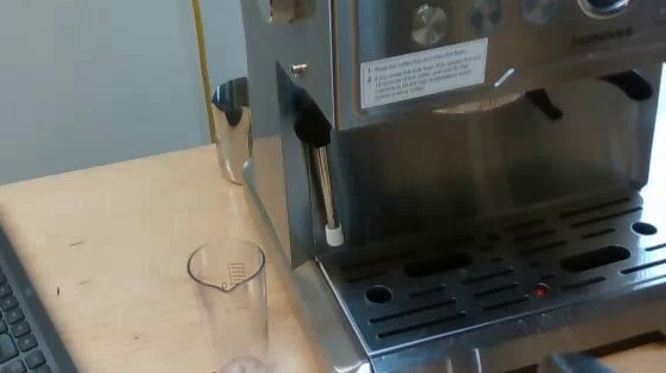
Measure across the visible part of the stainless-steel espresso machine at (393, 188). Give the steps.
Physical size ≈ 33.6 cm
Edge pixels: (251, 188), (642, 188)
Apparent size = 642 − 251 = 391 px
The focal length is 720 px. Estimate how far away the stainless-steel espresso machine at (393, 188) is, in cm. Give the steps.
Depth = focal length × physical size ÷ apparent size = 720 × 33.6 ÷ 391 = 61.9 cm
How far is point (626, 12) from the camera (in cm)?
38.6
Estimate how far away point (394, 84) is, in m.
0.370
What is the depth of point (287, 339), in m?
0.580
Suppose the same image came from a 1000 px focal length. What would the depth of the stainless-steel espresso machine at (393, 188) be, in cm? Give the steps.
Depth = focal length × physical size ÷ apparent size = 1000 × 33.6 ÷ 391 = 85.9 cm
